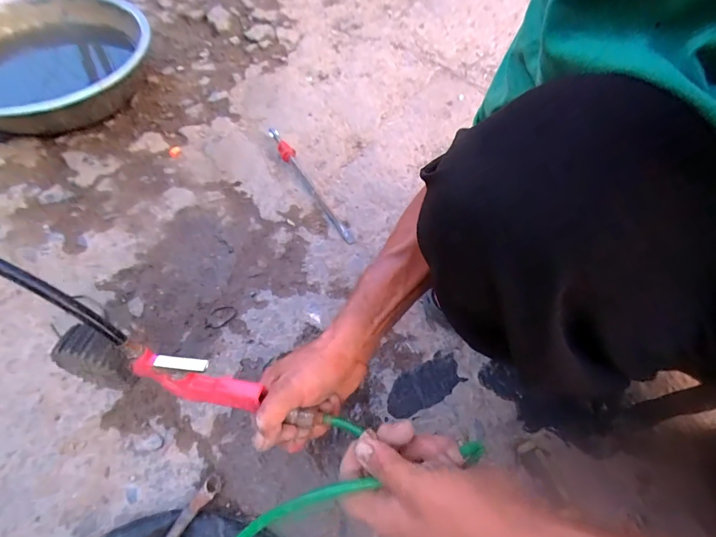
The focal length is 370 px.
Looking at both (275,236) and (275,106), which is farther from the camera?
(275,106)

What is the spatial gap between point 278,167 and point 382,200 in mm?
200

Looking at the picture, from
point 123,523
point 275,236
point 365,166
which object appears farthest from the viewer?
point 365,166

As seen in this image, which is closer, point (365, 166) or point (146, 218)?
point (146, 218)

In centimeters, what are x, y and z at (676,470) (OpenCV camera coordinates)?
(37.2, 23.6, 43.6)

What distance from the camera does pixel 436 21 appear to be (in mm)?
968

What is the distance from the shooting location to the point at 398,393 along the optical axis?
477 millimetres

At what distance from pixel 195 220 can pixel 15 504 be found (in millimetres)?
401

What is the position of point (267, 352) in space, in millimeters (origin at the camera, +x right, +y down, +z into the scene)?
(-121, 111, 495)

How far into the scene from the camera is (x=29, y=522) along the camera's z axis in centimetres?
39.5

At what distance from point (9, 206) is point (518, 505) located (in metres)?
0.789

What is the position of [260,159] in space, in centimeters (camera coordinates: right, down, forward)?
(-17.8, -19.9, 68.0)

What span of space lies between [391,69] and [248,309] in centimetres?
65.5

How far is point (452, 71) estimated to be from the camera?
85.0 cm

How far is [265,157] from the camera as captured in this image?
685 mm

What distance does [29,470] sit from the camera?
0.416 meters

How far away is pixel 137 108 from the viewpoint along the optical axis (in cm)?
73.9

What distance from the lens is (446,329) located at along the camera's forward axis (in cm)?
52.8

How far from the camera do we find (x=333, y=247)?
589 mm

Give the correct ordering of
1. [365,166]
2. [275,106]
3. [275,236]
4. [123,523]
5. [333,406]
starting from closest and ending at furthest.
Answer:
[333,406] → [123,523] → [275,236] → [365,166] → [275,106]

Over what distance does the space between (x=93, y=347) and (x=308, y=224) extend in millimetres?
359

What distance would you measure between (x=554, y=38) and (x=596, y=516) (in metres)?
0.510

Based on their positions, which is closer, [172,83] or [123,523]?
[123,523]
